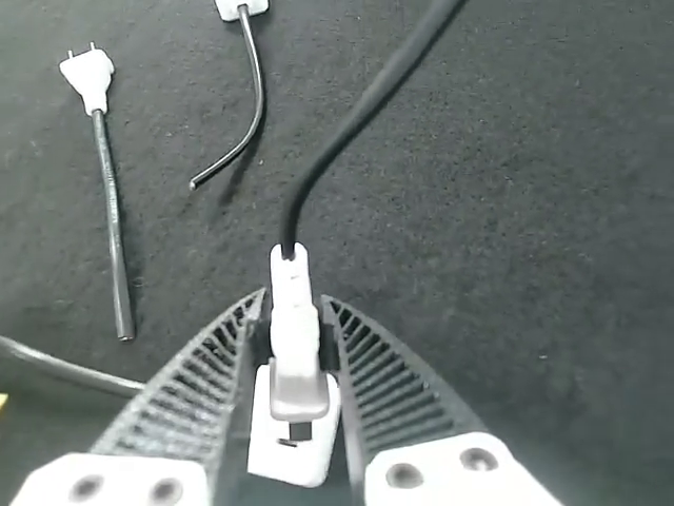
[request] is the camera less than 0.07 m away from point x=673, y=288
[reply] Nope
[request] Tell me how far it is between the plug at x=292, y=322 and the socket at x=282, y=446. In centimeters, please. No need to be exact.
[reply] I'd say 4 cm.
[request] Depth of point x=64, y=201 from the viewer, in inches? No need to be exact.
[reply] Point x=64, y=201 sits about 8 in away.
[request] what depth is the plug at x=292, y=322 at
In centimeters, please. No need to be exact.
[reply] Close to 12 cm.
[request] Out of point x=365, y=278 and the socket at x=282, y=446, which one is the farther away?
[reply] The farther one is point x=365, y=278.
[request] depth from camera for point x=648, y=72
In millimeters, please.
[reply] About 201 mm.
